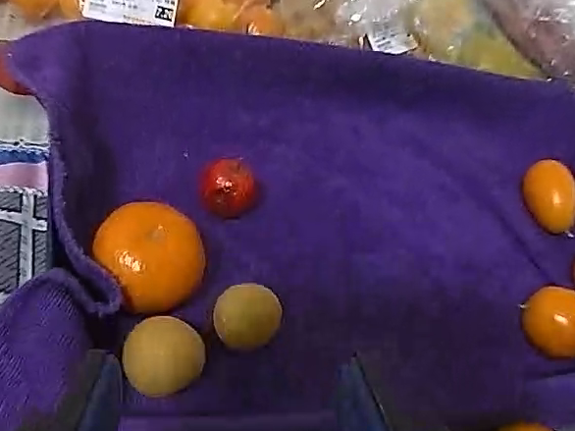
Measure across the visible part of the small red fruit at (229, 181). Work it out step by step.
Actual size ~ 2.5 cm
Edges: (229, 158), (229, 218)
Apparent size = 218 - 158 = 60 px
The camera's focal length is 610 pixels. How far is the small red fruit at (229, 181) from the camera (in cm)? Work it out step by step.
Distance from the camera = focal length * actual size / apparent size = 610 * 2.5 / 60 = 25.4 cm
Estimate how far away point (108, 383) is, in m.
0.105
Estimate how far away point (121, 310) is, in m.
0.210
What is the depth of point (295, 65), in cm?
31.3
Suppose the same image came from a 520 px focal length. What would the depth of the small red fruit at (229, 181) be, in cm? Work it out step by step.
Distance from the camera = focal length * actual size / apparent size = 520 * 2.5 / 60 = 21.7 cm
